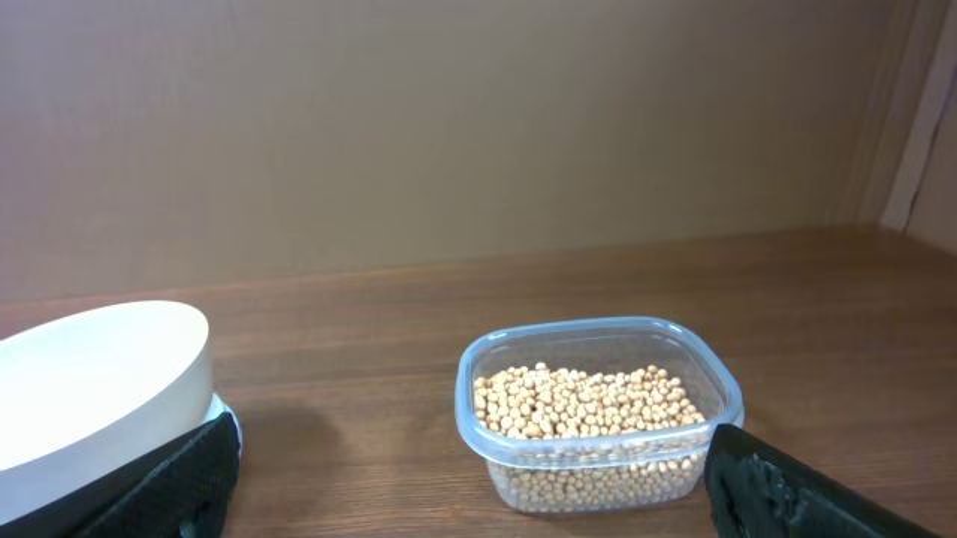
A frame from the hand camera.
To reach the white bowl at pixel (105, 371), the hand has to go left.
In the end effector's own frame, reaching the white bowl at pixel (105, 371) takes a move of 27.5 cm left, 14.7 cm down and 21.9 cm forward.
